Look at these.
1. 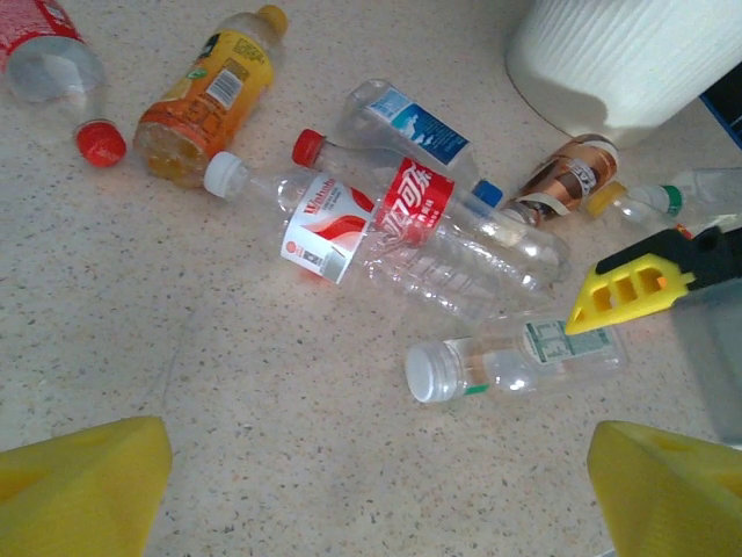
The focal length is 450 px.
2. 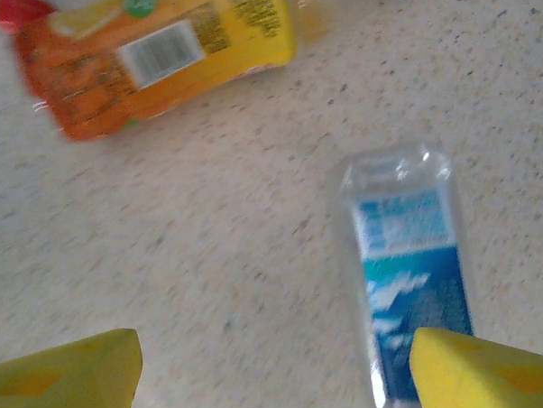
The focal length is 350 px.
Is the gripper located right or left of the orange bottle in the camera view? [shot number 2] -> right
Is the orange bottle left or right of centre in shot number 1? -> left
